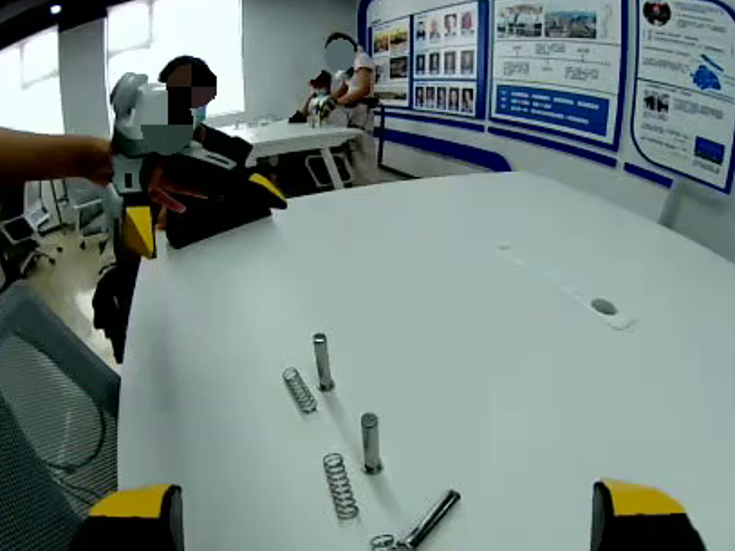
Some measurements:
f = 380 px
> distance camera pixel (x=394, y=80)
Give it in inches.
about 152.3 inches
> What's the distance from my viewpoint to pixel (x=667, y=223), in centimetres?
about 80.6 centimetres
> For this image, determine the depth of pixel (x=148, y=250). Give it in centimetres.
about 26.3 centimetres
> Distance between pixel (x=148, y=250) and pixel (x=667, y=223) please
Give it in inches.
about 44.7 inches
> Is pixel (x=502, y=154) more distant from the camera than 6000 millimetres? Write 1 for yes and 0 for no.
0
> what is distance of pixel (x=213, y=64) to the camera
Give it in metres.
about 3.783 metres
